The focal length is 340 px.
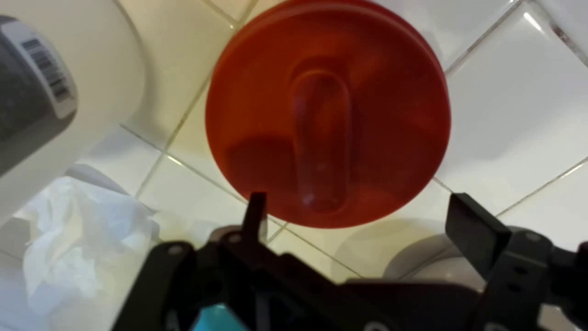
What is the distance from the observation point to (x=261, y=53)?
0.469ft

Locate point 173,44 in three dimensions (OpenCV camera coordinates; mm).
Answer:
(-75, -75, 208)

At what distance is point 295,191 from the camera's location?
0.18 meters

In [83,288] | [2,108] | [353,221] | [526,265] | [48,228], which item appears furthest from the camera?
[83,288]

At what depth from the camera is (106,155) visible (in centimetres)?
25.9

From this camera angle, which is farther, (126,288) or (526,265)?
(126,288)

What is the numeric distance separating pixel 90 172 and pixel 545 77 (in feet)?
1.04

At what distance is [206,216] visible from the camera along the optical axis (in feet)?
0.92

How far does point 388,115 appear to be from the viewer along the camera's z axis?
15.1cm

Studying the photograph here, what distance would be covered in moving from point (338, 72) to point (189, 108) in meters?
0.13

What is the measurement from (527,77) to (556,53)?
0.02m

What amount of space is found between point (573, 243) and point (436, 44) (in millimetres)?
187

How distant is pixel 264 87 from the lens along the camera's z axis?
0.491ft

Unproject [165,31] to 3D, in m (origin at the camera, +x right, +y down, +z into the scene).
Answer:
(-0.079, -0.082, 0.204)

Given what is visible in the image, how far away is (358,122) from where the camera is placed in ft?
0.50

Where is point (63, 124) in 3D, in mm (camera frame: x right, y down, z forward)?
(-102, -18, 149)

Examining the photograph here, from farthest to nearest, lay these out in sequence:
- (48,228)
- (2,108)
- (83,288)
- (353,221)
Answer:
(83,288), (48,228), (353,221), (2,108)

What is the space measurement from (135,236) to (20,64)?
17.6 centimetres

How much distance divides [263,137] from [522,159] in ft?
0.56

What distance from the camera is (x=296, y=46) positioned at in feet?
0.46

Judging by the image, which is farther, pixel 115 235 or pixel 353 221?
pixel 115 235

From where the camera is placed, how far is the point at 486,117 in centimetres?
20.7
